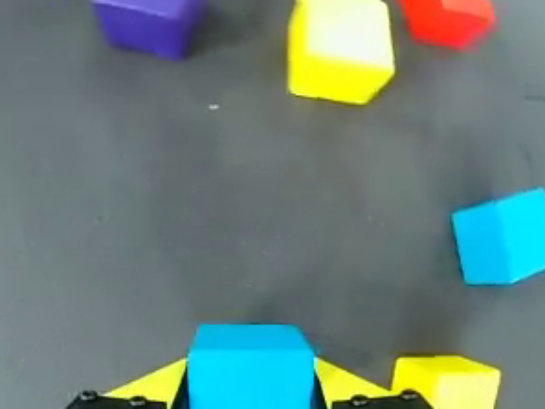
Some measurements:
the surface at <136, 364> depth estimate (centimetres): 12
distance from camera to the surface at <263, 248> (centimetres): 13
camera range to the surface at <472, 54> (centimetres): 16
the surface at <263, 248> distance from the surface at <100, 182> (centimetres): 6
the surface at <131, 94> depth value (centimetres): 13
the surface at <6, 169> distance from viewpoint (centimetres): 12
